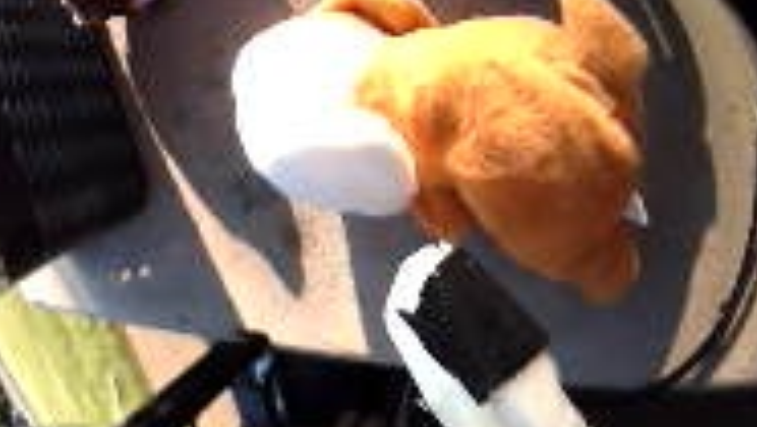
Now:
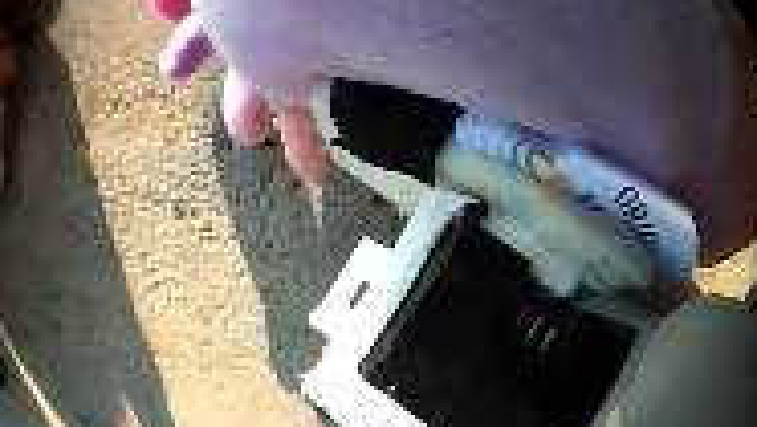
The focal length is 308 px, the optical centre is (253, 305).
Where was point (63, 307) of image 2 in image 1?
[226, 57]
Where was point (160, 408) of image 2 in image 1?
hidden
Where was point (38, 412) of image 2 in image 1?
[181, 216]
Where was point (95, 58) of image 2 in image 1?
out of view
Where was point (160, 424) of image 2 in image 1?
hidden
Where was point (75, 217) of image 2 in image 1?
out of view
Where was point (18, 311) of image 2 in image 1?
[173, 95]
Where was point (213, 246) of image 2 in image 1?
out of view
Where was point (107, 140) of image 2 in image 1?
out of view
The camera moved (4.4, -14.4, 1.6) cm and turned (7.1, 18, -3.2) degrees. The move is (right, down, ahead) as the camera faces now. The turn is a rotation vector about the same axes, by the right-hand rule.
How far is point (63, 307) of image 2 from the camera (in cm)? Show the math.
Match in image 1: (226, 57)
Lens distortion: too large to triangulate
Depth by eye ≈ 15.8 cm
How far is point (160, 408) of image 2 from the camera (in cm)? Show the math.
Match in image 1: hidden, so can't triangulate
Depth by eye ≈ 15.9 cm
